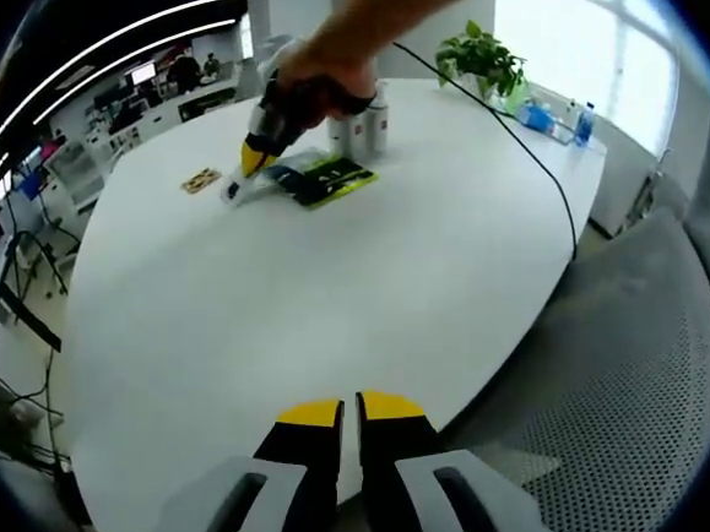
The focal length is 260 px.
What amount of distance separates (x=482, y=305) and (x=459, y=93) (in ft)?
3.91

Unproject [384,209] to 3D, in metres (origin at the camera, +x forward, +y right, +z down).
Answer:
(0.295, 0.034, -0.066)

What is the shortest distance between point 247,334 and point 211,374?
1.76 inches

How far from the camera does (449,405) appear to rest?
0.497 feet

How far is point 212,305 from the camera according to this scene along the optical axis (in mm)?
206

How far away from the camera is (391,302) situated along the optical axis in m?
0.21

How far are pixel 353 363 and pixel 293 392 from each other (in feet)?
0.15

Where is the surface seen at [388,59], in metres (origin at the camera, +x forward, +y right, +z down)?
(2.276, 0.393, -2.374)

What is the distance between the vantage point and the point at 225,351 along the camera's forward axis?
7.01 inches

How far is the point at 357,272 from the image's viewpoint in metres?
0.23

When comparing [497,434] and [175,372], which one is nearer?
[497,434]

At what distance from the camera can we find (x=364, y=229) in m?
0.27

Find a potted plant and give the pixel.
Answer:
[482, 57]

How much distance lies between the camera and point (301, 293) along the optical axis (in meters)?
0.22

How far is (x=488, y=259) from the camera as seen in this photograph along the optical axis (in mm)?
242

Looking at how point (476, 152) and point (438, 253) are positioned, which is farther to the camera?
point (476, 152)

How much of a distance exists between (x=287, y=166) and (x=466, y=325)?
0.32 m

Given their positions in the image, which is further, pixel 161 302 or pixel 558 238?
pixel 558 238
